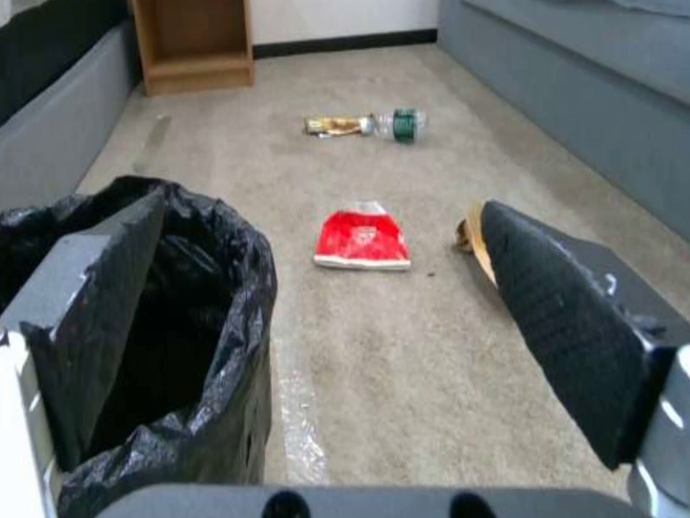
Question: Between the small bottle at (403, 125) and the trash bin at (203, 425), what's the distance in m?
Answer: 0.989m

Question: The small bottle — real length in m?
Answer: 0.143m

Question: What's the distance from my viewpoint to the trash bin in m?
Answer: 0.207m

